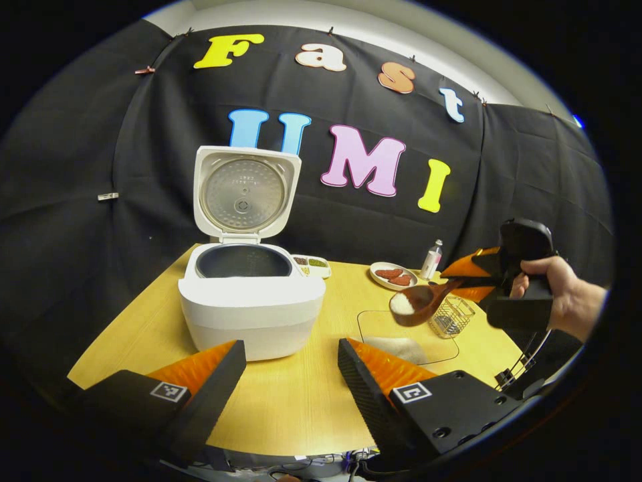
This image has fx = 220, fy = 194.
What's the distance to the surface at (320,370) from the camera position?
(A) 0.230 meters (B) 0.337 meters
B
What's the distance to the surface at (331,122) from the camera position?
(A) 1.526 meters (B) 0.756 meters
B
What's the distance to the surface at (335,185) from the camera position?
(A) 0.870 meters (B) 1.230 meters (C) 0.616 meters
A
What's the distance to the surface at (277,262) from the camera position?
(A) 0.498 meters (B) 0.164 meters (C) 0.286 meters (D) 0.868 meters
A
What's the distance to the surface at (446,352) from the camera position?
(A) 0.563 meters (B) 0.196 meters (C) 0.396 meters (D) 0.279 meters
C
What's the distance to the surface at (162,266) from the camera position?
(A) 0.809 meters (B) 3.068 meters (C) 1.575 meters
A
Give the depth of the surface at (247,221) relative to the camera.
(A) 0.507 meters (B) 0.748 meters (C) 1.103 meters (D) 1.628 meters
A
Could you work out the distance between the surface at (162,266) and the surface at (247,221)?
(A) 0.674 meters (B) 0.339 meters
A
